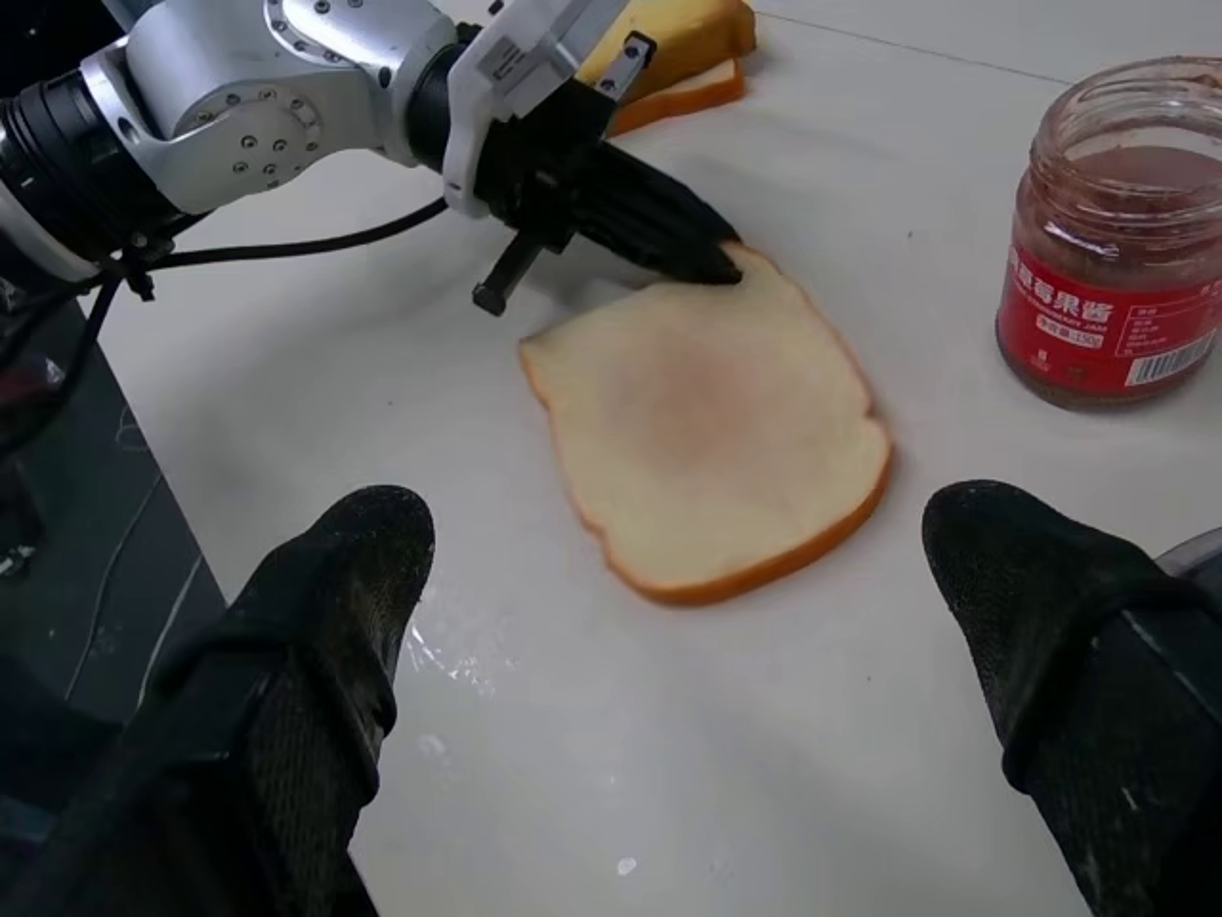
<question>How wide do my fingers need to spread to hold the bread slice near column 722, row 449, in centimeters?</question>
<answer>10.3</answer>
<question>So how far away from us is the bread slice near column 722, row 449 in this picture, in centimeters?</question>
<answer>24.5</answer>
